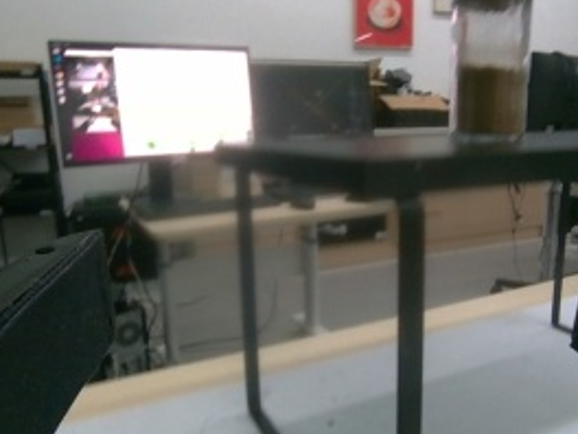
**I need to know: is the jar over 0.16 m from the camera? Not visible? Then just say "missing".**
yes

**Depth-wise, pixel (x=18, y=99) or pixel (x=316, y=408): which comes first?**
pixel (x=316, y=408)

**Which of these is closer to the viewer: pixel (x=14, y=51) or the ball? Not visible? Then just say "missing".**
missing

